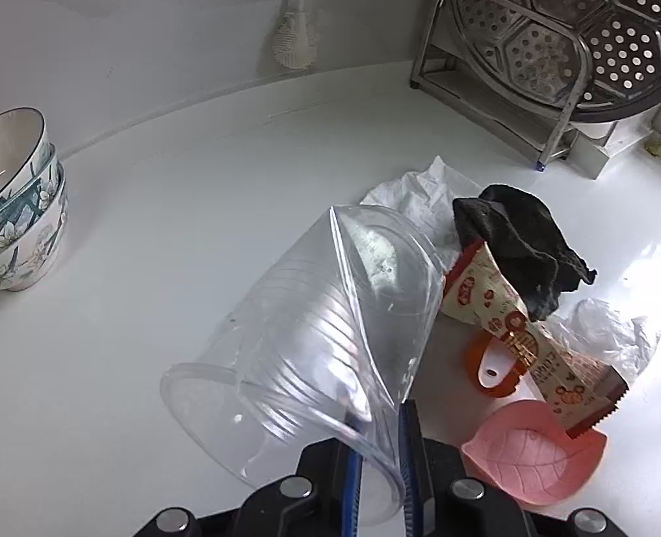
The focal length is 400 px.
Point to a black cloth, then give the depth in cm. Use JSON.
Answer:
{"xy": [524, 246], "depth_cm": 21.5}

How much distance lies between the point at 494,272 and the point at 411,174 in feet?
0.54

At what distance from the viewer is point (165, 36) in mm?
286

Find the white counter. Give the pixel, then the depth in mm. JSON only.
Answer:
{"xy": [121, 383], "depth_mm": 211}

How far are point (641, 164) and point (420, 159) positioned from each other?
1.405 feet

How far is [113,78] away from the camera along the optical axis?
28.1 cm

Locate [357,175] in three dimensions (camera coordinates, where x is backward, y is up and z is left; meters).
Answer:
(-0.353, 0.084, -0.023)

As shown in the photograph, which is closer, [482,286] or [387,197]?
[482,286]

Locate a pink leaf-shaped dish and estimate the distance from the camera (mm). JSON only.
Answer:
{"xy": [531, 461], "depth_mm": 194}

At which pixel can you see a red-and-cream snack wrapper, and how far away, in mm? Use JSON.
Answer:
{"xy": [518, 324], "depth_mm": 184}

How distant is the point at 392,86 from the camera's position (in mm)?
489

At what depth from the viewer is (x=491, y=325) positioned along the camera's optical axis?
19.1 centimetres

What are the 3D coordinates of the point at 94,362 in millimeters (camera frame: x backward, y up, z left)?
(-217, -54, 153)

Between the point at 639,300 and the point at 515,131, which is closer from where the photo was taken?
the point at 639,300

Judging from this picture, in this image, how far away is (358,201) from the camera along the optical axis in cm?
33.0

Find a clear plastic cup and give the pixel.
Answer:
[310,344]

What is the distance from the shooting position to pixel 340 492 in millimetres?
74

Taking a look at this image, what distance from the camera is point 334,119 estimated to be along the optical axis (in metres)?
0.42

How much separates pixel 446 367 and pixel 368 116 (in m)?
0.31

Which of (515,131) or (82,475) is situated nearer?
(82,475)

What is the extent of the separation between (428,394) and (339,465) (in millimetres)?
153

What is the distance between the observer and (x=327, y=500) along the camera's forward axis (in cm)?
7.2
